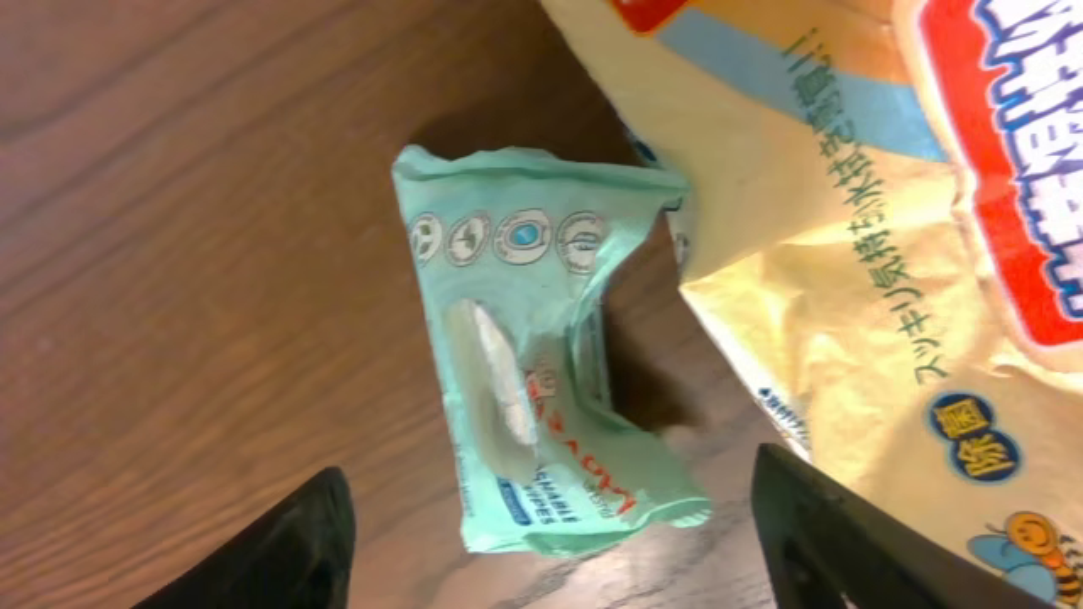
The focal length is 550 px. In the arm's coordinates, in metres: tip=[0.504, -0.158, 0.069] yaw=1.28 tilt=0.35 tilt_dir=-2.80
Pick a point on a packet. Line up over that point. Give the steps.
Packet: pixel (923, 345)
Going straight down, the gripper lands at: (574, 415)
Offset right in the picture: about 0.071 m
Offset up in the picture: about 0.024 m
Picture right, in the arm's axes = (cos(yaw), sin(yaw)) = (cos(1.28), sin(1.28)) = (0.287, 0.958)
Picture up, in the arm's axes = (-sin(yaw), cos(yaw)) = (-0.958, 0.287)
Move = offset right * picture right + offset up * picture up = 0.071 * (0.287, 0.958) + 0.024 * (-0.958, 0.287) = (-0.003, 0.075) m
Target = tip + move = (0.504, -0.158) + (-0.003, 0.075) = (0.501, -0.083) m
Length of the move = sqrt((-0.003)^2 + 0.075^2) = 0.075 m
Lined up before the move (within 0.02 m)? 0.075 >= 0.02, so no
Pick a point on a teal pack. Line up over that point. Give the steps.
Teal pack: pixel (528, 220)
Going straight down, the gripper lands at: (574, 415)
Offset right in the picture: about -0.010 m
Offset up in the picture: about 0.048 m
Picture right, in the arm's axes = (cos(yaw), sin(yaw)) = (cos(1.28), sin(1.28)) = (0.287, 0.958)
Picture up, in the arm's axes = (-sin(yaw), cos(yaw)) = (-0.958, 0.287)
Move = offset right * picture right + offset up * picture up = -0.010 * (0.287, 0.958) + 0.048 * (-0.958, 0.287) = (-0.049, 0.004) m
Target = tip + move = (0.504, -0.158) + (-0.049, 0.004) = (0.455, -0.154) m
Length of the move = sqrt((-0.049)^2 + 0.004^2) = 0.049 m
Lined up before the move (within 0.02 m)? 0.049 >= 0.02, so no
